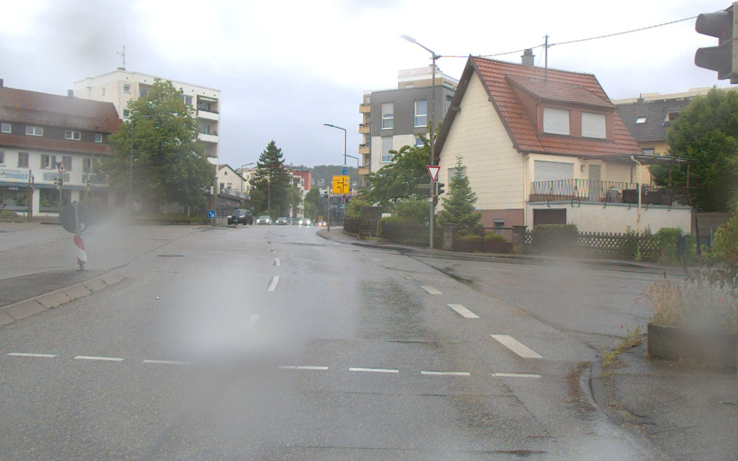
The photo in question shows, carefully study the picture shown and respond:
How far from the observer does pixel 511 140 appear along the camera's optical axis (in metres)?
33.3

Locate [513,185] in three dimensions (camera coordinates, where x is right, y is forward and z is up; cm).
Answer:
(677, 3326, 202)

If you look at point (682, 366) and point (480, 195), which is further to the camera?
point (480, 195)

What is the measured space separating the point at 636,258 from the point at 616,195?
971 centimetres

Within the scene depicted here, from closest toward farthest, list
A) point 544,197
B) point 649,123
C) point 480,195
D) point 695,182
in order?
1. point 544,197
2. point 480,195
3. point 695,182
4. point 649,123

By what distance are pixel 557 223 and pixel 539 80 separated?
1011cm

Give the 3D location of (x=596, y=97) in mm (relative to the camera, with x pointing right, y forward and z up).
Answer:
(11650, 36096, 6464)

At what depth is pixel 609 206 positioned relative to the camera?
30562 mm

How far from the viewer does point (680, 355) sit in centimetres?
705

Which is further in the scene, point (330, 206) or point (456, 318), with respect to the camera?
point (330, 206)

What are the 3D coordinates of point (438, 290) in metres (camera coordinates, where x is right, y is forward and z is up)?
(1.43, 14.65, -1.16)

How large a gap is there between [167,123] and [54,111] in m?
15.1

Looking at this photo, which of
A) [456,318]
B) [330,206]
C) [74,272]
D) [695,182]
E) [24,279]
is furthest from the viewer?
[330,206]

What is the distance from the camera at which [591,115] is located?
35137 mm

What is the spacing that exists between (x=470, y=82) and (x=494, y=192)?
19.2 ft

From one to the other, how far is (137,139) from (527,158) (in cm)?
4743

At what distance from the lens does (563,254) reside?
27.5 metres

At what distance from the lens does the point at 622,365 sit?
275 inches

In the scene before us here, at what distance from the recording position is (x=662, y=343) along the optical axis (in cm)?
720

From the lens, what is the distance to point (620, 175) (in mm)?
35456

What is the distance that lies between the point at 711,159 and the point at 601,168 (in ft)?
28.2

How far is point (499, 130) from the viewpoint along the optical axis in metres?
34.2

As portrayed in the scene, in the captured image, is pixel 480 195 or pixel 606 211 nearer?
pixel 606 211
